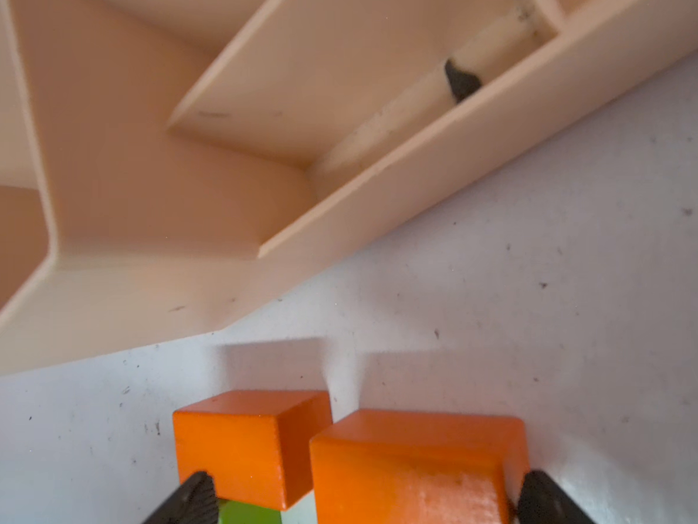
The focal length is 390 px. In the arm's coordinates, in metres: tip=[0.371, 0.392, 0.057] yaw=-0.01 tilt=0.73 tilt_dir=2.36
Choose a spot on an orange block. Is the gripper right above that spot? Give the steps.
Orange block: at (416, 477)
Where the gripper would land: (403, 470)
Gap right in the picture ≈ 0.003 m
Gap up in the picture ≈ -0.001 m
Picture right, in the arm's axes = (cos(yaw), sin(yaw)) = (cos(-0.01), sin(-0.01)) = (1.000, -0.010)
Picture up, in the arm's axes = (-sin(yaw), cos(yaw)) = (0.010, 1.000)
Move = gap right × picture right + gap up × picture up = 0.003 × (1.000, -0.010) + (-0.001) × (0.010, 1.000) = (0.003, -0.001) m
Goal = tip + move = (0.371, 0.392) + (0.003, -0.001) = (0.374, 0.391) m
Length of the move = √(0.003² + (-0.001)²) = 0.003 m
Lined up (within 0.02 m)? 0.003 < 0.02, so yes
